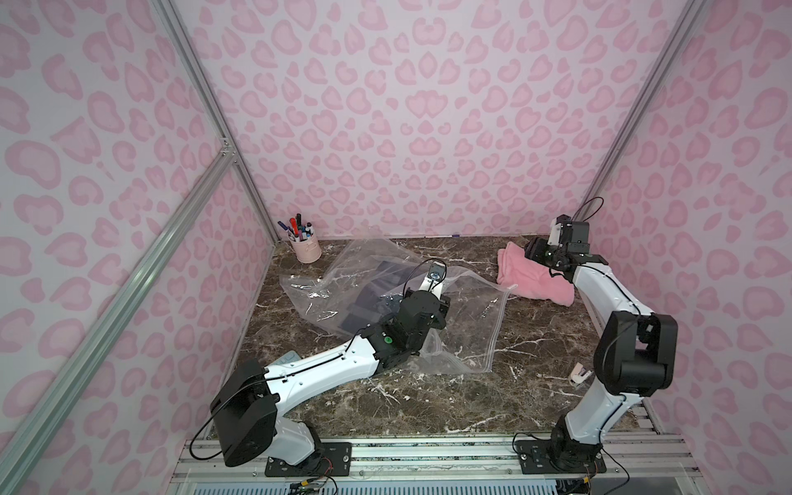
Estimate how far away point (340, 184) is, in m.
1.091
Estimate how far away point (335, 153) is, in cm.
100.4
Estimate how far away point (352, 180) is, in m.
1.082
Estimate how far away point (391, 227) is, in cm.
123.9
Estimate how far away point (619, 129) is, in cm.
93.9
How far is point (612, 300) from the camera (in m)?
0.548
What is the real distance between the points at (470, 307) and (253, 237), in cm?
81.7
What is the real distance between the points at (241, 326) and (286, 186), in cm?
50.7
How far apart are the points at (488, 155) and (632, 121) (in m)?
0.407
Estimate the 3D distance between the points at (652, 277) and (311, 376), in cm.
94.5
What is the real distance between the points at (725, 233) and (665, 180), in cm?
21.7
